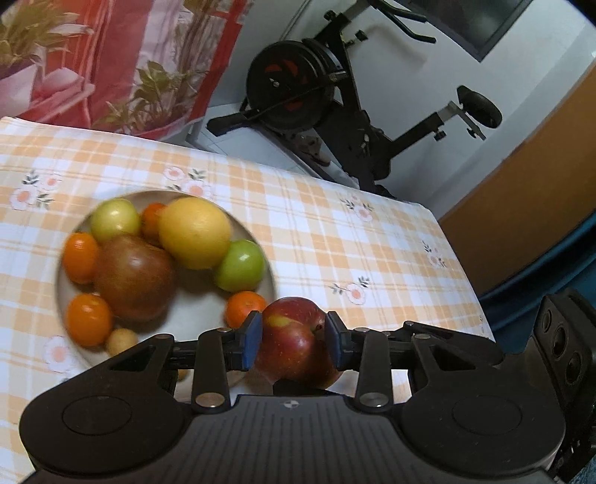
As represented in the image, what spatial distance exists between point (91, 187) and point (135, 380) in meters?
0.28

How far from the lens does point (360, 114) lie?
0.91 metres

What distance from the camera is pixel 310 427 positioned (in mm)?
51

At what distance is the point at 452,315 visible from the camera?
412 millimetres

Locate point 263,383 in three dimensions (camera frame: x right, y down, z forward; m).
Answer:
(-0.024, 0.115, 0.224)

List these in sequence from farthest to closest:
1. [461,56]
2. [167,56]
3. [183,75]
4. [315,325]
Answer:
[461,56] → [183,75] → [167,56] → [315,325]

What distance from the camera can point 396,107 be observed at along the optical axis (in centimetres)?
118.8

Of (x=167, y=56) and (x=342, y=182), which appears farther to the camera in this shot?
(x=342, y=182)

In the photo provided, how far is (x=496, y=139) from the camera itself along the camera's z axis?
0.97 m

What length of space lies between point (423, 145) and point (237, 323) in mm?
1368

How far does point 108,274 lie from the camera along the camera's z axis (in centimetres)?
15.7

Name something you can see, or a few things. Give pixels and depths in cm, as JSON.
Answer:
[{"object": "fruit plate", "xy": [202, 301], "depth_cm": 23.7}, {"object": "bench", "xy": [354, 246], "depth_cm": 38.9}, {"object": "red apple", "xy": [294, 343], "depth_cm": 14.7}]

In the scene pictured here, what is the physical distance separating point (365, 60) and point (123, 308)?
1.49 metres

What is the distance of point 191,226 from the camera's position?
194mm

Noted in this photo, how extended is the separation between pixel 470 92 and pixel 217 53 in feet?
2.82

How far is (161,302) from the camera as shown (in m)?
0.18

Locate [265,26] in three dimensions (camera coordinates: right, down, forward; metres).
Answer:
(-0.133, -1.126, 1.047)

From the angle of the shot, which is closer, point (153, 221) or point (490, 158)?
point (153, 221)
